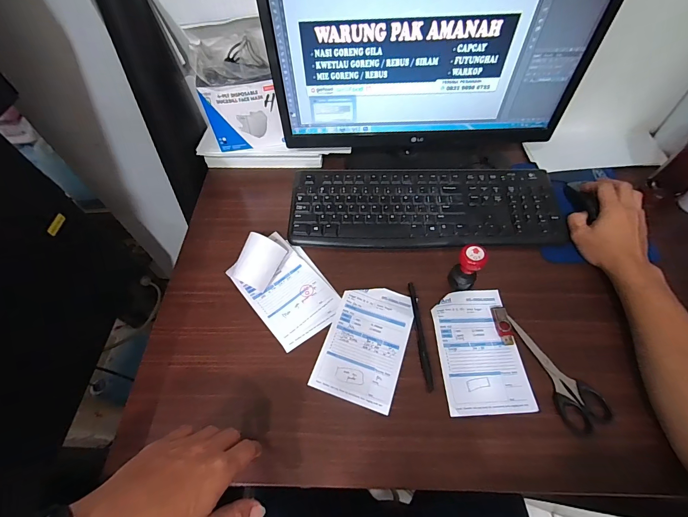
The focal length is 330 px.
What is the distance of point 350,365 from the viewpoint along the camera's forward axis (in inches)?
16.91

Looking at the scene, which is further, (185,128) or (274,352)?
(185,128)

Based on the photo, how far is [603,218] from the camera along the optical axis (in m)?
0.482

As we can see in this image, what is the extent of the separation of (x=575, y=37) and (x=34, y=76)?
0.869 meters

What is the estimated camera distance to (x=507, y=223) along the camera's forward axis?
521 mm

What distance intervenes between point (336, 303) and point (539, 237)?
332 mm

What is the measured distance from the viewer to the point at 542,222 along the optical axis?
0.520 metres

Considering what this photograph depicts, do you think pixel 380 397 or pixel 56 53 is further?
pixel 56 53

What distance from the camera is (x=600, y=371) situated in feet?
1.340

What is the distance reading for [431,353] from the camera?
0.431 meters

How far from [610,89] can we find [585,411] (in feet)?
1.966

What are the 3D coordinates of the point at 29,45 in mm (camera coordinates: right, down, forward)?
(-533, -362, 554)

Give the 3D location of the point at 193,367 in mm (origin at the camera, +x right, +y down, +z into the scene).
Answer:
(-201, 145, 436)

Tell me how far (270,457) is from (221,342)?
161 mm

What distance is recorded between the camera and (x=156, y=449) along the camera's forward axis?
27.2 cm

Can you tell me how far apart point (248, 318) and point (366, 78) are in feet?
1.251

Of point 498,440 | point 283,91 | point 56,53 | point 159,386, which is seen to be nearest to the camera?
point 498,440

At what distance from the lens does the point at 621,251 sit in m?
0.464

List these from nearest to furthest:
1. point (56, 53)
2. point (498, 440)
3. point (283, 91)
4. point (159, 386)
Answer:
point (498, 440) → point (159, 386) → point (283, 91) → point (56, 53)

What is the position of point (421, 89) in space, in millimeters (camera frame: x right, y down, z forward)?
(114, -248, 479)

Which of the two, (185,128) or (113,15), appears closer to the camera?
(113,15)

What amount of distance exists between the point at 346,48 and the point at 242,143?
0.250 metres

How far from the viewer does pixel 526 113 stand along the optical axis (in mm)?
504
